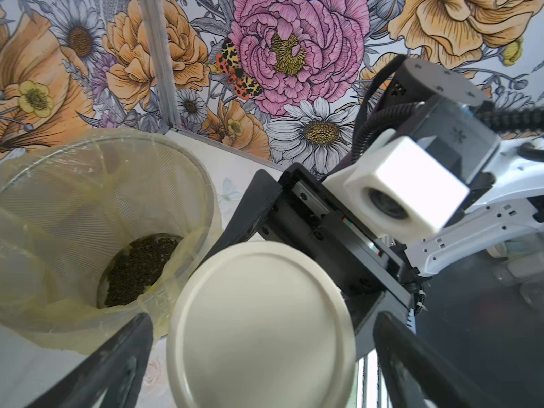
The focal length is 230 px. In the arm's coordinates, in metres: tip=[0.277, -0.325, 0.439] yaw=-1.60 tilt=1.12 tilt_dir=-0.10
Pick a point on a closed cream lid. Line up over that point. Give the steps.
Closed cream lid: pixel (261, 325)
Going straight down, the gripper lands at: (266, 327)
Offset right in the image ≈ -0.003 m
Offset up in the image ≈ 0.000 m
Image right, in the arm's axes = (cos(yaw), sin(yaw)) = (cos(-1.60), sin(-1.60)) = (-0.029, -1.000)
Image up, in the arm's axes = (-sin(yaw), cos(yaw)) = (1.000, -0.029)
Move = offset right × image right + offset up × image up = -0.003 × (-0.029, -1.000) + 0.000 × (1.000, -0.029) = (0.000, 0.003) m
Target = tip + move = (0.277, -0.325) + (0.000, 0.003) = (0.277, -0.322) m
Distance to move = √(0.000² + 0.003²) = 0.003 m
Lined up to begin with (within 0.02 m)? 0.003 < 0.02, so yes
